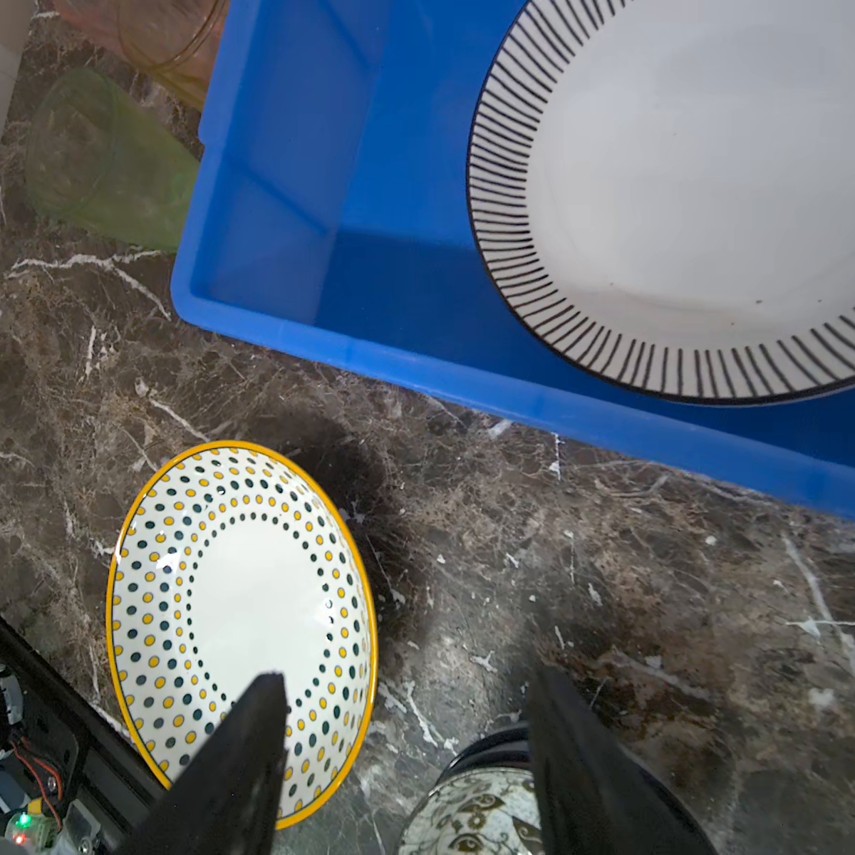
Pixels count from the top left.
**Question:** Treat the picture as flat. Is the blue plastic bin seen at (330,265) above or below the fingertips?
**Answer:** above

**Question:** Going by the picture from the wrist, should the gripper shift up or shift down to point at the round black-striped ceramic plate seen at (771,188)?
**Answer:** up

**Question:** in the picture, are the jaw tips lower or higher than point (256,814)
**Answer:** higher

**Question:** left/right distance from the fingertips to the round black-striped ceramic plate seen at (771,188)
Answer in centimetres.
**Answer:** 14.3 to the right

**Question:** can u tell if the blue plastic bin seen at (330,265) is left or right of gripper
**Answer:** left

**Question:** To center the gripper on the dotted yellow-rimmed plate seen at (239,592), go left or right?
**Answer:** left

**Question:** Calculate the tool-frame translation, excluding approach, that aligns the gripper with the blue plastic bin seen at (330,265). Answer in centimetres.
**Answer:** 4.6 to the left, 3.5 up

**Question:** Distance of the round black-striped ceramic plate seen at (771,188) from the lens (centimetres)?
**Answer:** 18.5

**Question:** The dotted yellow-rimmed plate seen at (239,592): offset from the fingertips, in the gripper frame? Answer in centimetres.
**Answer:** 10.7 to the left, 14.3 down, 17.0 forward

